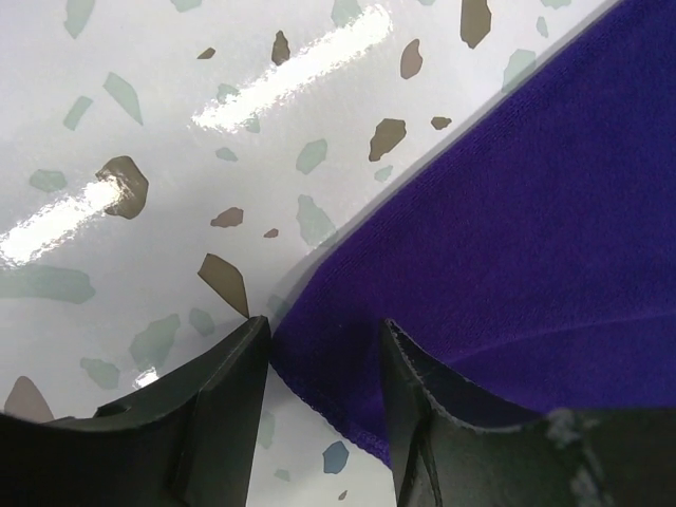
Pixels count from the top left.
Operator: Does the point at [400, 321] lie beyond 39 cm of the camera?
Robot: Nope.
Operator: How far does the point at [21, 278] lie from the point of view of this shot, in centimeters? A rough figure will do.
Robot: Roughly 12 cm.
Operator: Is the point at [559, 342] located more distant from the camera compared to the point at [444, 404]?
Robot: Yep.
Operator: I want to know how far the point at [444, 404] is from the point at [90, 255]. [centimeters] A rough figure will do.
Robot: Roughly 11 cm.
